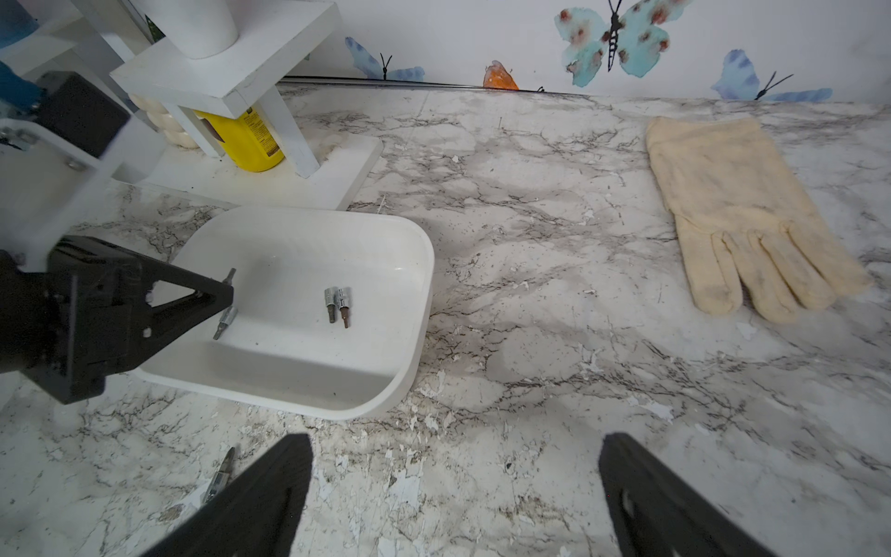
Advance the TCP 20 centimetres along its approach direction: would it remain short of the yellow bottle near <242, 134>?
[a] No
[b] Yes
[b] Yes

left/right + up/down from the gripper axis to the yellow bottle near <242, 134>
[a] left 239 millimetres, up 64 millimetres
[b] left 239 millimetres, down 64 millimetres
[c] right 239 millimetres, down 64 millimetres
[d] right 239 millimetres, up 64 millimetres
[a] left 239 millimetres, up 64 millimetres

